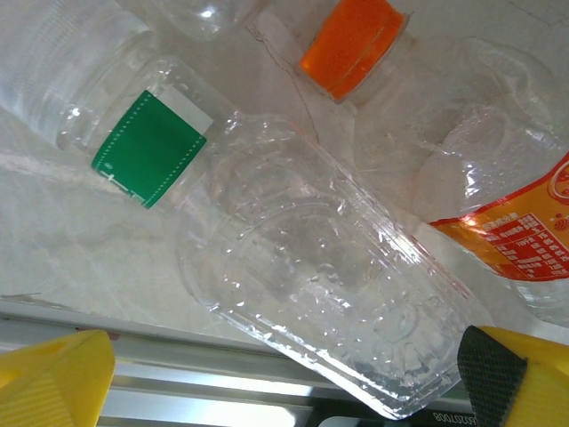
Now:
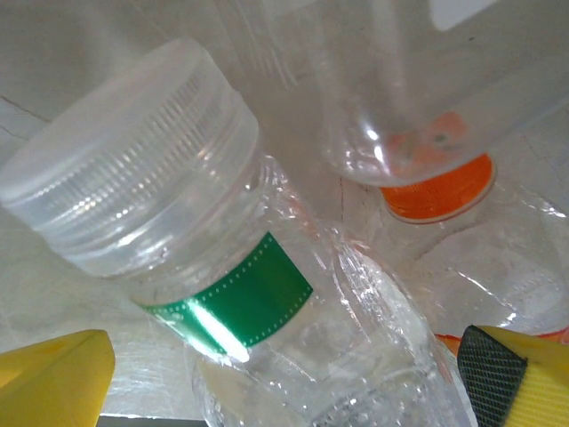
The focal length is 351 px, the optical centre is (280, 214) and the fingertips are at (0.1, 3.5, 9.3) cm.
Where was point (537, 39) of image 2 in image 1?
out of view
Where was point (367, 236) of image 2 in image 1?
[350, 147]
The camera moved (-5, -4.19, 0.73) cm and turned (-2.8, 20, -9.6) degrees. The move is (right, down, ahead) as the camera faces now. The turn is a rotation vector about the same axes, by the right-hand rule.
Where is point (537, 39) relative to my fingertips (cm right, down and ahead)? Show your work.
Match in image 1: out of view, so can't triangulate
Estimated depth ≈ 11.8 cm
Right of the camera ≈ 8.8 cm
Down from the camera ≈ -6.0 cm
Offset = (right, down, depth) - fingertips = (8.8, -6.0, 11.8) - (0.1, 3.5, 9.3) = (8.7, -9.5, 2.5) cm
Between the fingers? no
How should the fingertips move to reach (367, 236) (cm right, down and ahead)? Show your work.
Match in image 1: (350, 147)
Lens distortion: small
With the camera's turn undone = (350, 147) rotated by (2.8, -20, 9.6) degrees = (238, 132)
Disparity in x = 238 - 367 = -129 px
Pixels from centre = 238 - 280 = -42 px
Depth = (focal length · move right - pixels from centre · move ahead) / disparity = (351 · (-5) - (-42) · 0.73) / (-129) = (-1755 - (-30.66)) / (-129) = -1724.34 / (-129) = 13.4 cm
Right of the camera = (x - centre x) · depth / focal length = (367 - 280) · 13.4 / 351 = 3.3 cm
Down from the camera = (y - centre y) · depth / focal length = (236 - 214) · 13.4 / 351 = 0.8 cm
Offset = (right, down, depth) - fingertips = (3.3, 0.8, 13.4) - (0.1, 3.5, 9.3) = (3.2, -2.7, 4.1) cm
Between the fingers? no
